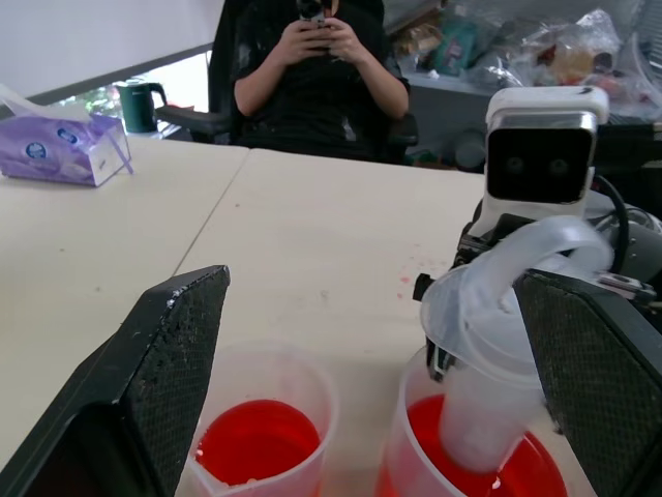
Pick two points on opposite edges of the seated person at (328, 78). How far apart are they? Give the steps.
True size ≈ 45.2 cm
Edges: (232, 76), (406, 81)
Size in the image = sqrt((406 - 232)^2 + (81 - 76)^2) = 174 px
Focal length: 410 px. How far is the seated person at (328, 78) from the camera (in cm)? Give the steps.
Distance = focal length * true size / size in the image = 410 * 45.2 / 174 = 106.5 cm
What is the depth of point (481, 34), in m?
1.335
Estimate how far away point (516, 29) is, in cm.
131.4
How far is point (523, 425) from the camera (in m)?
0.173
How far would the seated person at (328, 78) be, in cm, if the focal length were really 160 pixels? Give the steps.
Distance = focal length * true size / size in the image = 160 * 45.2 / 174 = 41.6 cm
